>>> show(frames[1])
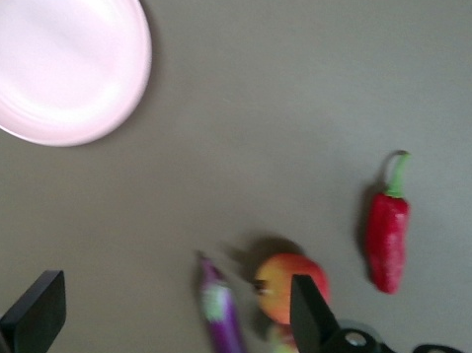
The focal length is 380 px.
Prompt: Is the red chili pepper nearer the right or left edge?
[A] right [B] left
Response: A

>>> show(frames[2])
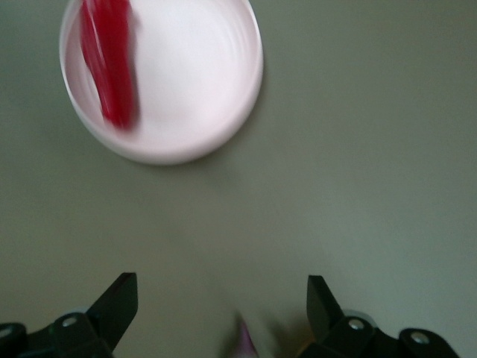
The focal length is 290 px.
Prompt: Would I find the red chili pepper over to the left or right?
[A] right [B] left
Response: B

